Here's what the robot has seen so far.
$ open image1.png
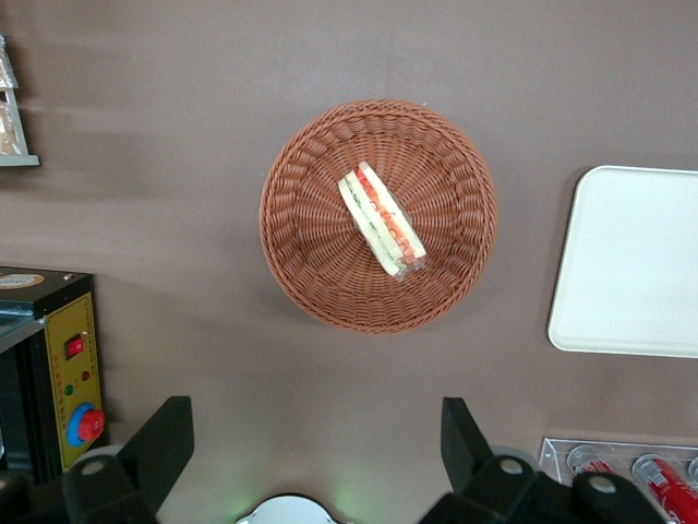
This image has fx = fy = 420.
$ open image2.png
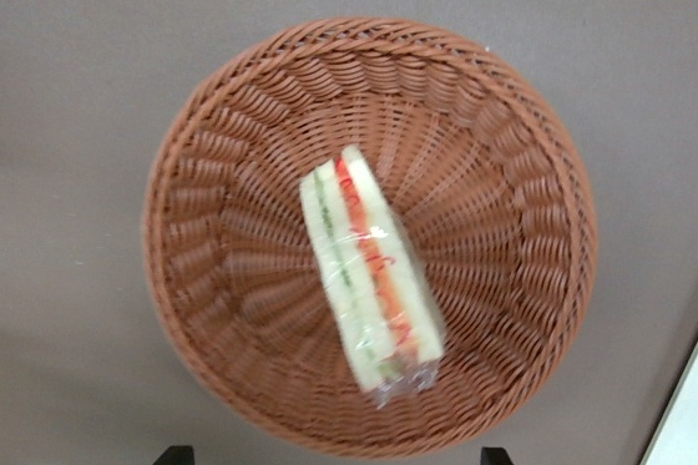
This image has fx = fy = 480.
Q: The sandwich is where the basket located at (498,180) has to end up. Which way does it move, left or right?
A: Left
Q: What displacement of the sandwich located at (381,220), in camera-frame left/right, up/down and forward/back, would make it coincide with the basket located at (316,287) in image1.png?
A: Left by 8.1 cm, down by 8.2 cm, forward by 9.2 cm
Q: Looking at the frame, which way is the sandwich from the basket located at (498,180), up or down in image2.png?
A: Down
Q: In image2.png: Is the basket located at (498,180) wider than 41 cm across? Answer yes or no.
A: No
